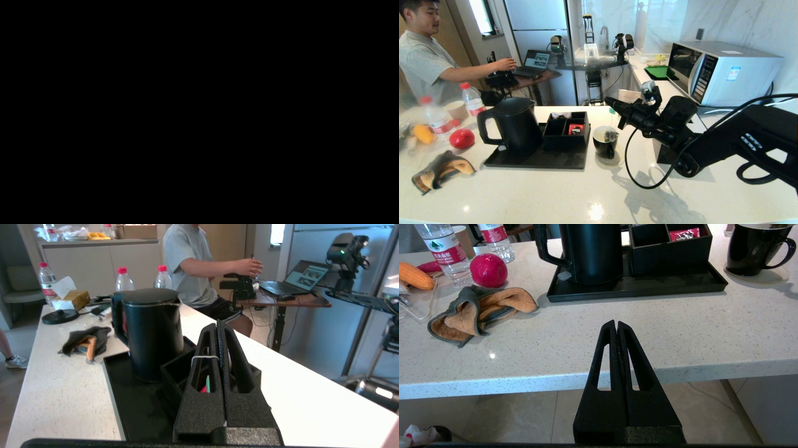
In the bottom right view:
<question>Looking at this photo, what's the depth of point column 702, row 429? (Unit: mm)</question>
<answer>1078 millimetres</answer>
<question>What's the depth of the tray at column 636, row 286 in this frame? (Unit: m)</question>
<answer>0.442 metres</answer>
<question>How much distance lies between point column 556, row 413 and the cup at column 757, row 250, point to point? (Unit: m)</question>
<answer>1.206 metres</answer>
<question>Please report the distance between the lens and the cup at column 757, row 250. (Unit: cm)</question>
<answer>38.6 centimetres</answer>
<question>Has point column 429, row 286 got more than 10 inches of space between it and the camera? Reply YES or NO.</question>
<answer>YES</answer>
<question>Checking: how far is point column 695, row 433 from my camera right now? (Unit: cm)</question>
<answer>107.0 centimetres</answer>
